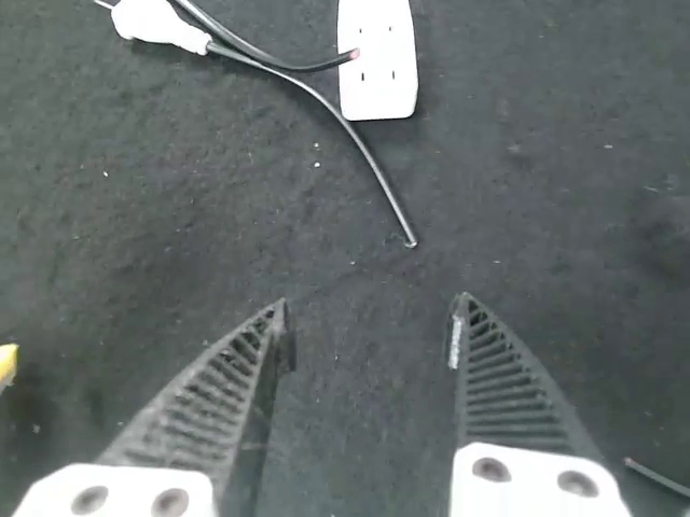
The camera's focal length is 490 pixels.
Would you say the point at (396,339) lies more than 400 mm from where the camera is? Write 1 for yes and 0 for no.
0
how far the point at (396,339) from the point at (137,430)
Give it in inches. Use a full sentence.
A straight line from the point at (396,339) to the point at (137,430) would be 4.7 in long.
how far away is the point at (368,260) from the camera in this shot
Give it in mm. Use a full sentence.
The camera sees the point at (368,260) at a depth of 197 mm.
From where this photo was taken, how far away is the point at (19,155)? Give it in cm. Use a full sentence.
Relative to the camera, the point at (19,155) sits at a depth of 21.1 cm.
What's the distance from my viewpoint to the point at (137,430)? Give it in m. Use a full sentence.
Looking through the camera, the point at (137,430) is about 0.088 m away.
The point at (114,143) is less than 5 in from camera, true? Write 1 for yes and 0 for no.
0
